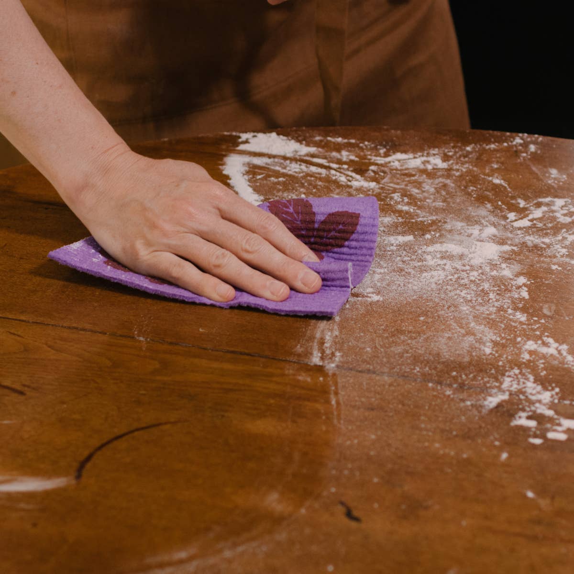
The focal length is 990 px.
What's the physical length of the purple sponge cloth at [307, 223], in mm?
roughly 195 mm

